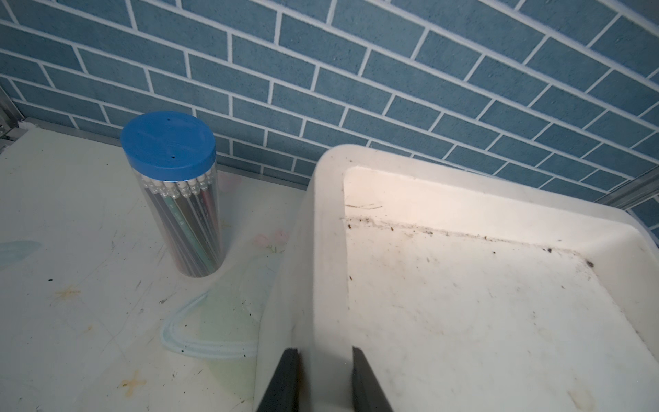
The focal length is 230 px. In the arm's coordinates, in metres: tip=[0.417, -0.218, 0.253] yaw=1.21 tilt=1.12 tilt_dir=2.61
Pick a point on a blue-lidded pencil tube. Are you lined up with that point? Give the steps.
Blue-lidded pencil tube: at (168, 140)
Where the gripper would land if lowered vertically: (322, 351)
Error right in the picture: about -0.117 m
Error up in the picture: about 0.147 m
Picture right, in the arm's axes = (cos(yaw), sin(yaw)) = (cos(1.21), sin(1.21)) = (0.353, 0.936)
Picture up, in the arm's axes = (-sin(yaw), cos(yaw)) = (-0.936, 0.353)
Move = error right * picture right + error up * picture up = -0.117 * (0.353, 0.936) + 0.147 * (-0.936, 0.353) = (-0.179, -0.058) m
Target = tip + move = (0.417, -0.218) + (-0.179, -0.058) = (0.238, -0.276) m
Length of the move = sqrt((-0.179)^2 + (-0.058)^2) = 0.188 m
Lined up (within 0.02 m)? 0.188 >= 0.02, so no
